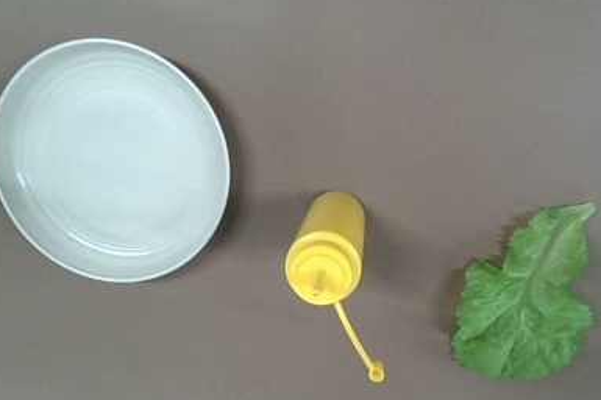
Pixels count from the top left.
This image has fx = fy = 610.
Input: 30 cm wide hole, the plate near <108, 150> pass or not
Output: yes
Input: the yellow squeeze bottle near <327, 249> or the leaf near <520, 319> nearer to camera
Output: the yellow squeeze bottle
